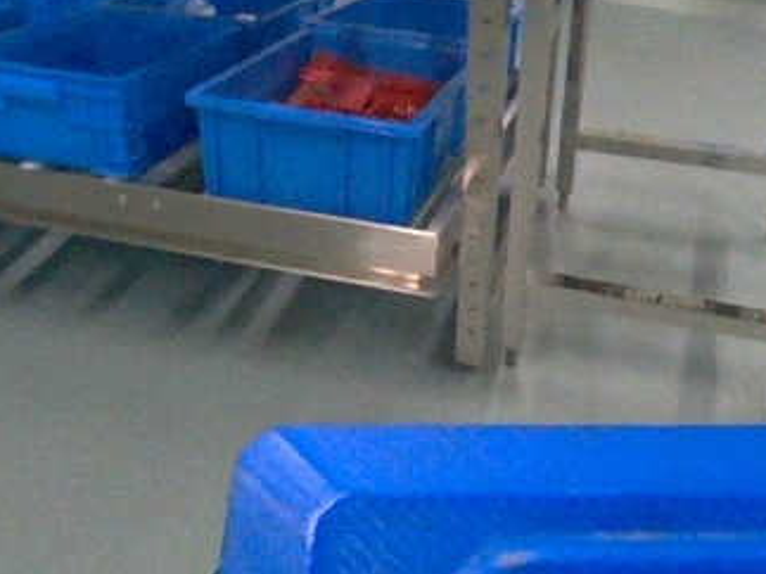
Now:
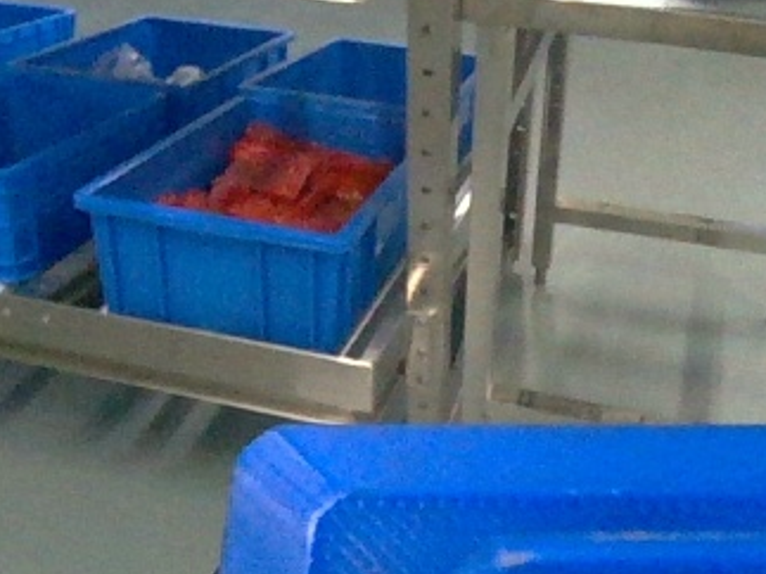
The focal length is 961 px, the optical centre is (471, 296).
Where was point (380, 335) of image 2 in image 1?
[442, 214]
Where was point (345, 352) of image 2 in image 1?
[413, 225]
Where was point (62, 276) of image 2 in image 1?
[167, 171]
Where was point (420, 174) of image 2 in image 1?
[478, 74]
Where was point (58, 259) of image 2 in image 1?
[160, 160]
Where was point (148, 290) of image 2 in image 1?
[245, 176]
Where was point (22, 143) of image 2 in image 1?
[109, 73]
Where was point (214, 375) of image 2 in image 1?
[301, 249]
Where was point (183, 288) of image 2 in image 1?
[275, 175]
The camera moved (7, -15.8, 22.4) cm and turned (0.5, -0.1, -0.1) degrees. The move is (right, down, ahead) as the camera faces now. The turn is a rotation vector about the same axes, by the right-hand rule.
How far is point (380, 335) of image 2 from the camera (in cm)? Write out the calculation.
Same point in image 1: (442, 214)
Lens distortion: small
Corrected for the turn = (442, 214) rotated by (-0.5, 0.1, 0.1) degrees = (444, 222)
Disparity in y = 222 - 335 = -113 px
Pixels from centre = 222 - 296 = -74 px
Depth = (focal length * move down - pixels from centre * move ahead) / disparity = (961 * (-15.8) - (-74) * 22.4) / (-113) = (-15183.8 - (-1657.6)) / (-113) = -13526.2 / (-113) = 119.7 cm
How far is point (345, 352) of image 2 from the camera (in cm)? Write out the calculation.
Same point in image 1: (413, 225)
Lens distortion: small
Corrected for the turn = (413, 225) rotated by (-0.5, 0.1, 0.1) degrees = (415, 233)
Disparity in y = 233 - 352 = -119 px
Pixels from centre = 233 - 296 = -63 px
Depth = (focal length * move down - pixels from centre * move ahead) / disparity = (961 * (-15.8) - (-63) * 22.4) / (-119) = (-15183.8 - (-1411.2)) / (-119) = -13772.6 / (-119) = 115.7 cm
